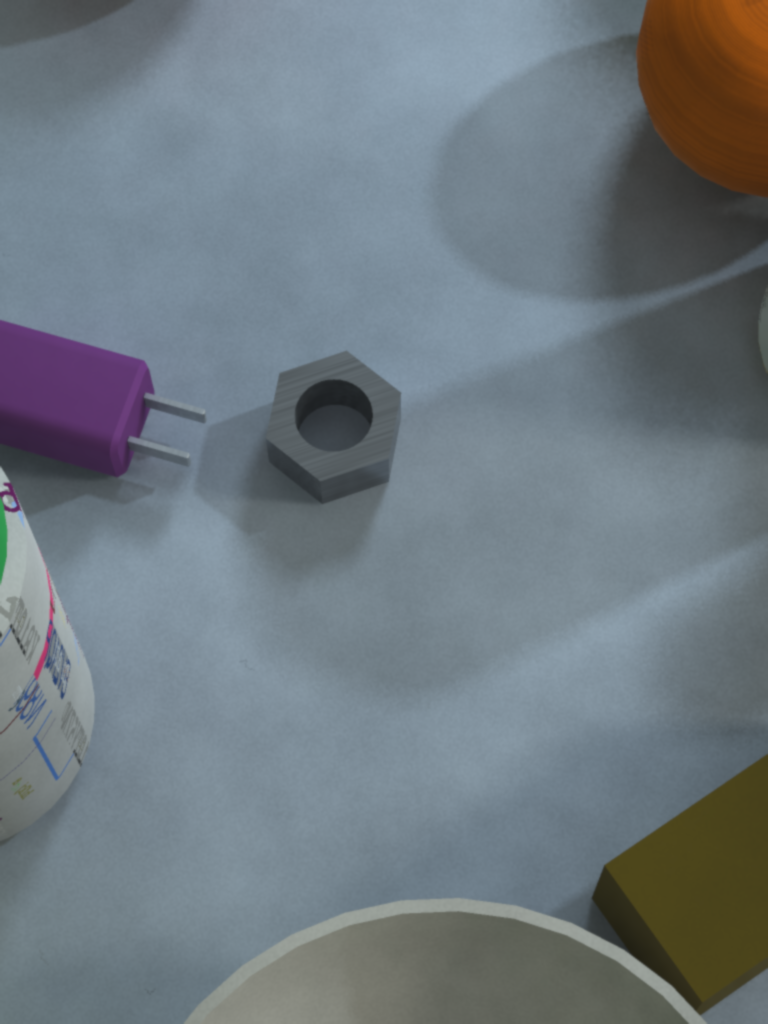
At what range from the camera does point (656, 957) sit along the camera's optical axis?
0.56 metres

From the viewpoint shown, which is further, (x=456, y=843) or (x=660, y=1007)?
(x=456, y=843)

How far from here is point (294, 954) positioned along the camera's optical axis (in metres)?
0.54

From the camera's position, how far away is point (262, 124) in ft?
2.17

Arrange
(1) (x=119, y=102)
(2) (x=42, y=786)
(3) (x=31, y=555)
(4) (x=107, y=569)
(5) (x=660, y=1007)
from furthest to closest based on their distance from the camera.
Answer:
(1) (x=119, y=102) > (4) (x=107, y=569) > (2) (x=42, y=786) > (5) (x=660, y=1007) > (3) (x=31, y=555)

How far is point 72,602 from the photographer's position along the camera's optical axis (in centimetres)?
61.4

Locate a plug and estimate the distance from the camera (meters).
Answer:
[79,402], 0.608 meters

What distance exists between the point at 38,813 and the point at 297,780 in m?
0.07

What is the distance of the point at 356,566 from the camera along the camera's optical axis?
0.62 m

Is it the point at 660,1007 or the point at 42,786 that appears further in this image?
the point at 42,786

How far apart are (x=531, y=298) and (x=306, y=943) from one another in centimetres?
19.6

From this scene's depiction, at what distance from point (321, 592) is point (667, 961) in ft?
0.44

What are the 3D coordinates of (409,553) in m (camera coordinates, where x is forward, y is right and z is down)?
(0.618, 0.007, 0.011)

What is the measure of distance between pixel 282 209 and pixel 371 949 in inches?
8.38

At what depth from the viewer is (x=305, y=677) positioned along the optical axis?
607 mm

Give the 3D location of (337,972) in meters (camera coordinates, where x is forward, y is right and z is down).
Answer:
(0.550, -0.011, 0.106)

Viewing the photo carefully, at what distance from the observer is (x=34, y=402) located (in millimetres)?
609

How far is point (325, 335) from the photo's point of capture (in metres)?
0.64
